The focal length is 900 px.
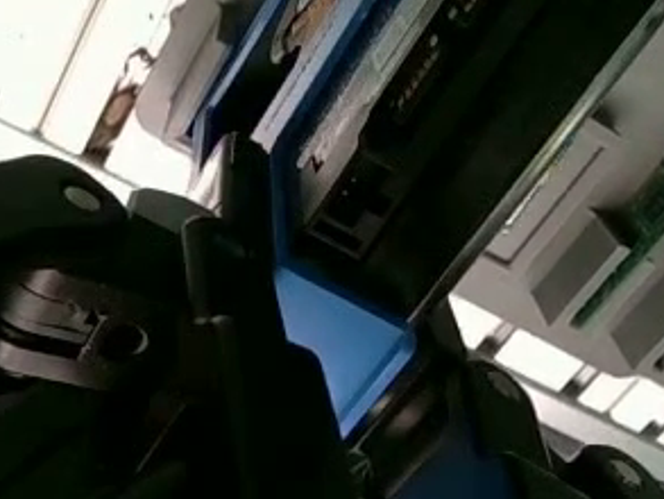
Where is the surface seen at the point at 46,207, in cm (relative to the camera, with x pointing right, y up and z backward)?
(-3.4, 0.5, -10.3)

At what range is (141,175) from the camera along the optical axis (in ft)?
0.975

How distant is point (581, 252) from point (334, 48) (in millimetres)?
173

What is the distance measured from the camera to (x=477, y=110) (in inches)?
5.02

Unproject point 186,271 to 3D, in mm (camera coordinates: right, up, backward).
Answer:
(-18, -3, -111)

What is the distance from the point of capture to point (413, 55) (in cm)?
12.8

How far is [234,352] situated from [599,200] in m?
0.235

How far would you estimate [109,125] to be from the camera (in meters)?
0.290

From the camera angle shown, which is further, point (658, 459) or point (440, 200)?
point (658, 459)

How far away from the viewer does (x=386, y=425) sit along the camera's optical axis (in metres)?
0.132

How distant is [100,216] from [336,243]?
0.038m

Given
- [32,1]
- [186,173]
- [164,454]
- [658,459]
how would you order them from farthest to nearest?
[658,459] > [186,173] > [32,1] > [164,454]

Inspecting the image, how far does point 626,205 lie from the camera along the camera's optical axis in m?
0.307

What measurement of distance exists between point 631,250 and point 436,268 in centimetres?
17.9

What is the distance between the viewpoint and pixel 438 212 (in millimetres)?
130

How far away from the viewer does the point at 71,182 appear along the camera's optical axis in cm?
11.1

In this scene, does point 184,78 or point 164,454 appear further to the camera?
point 184,78

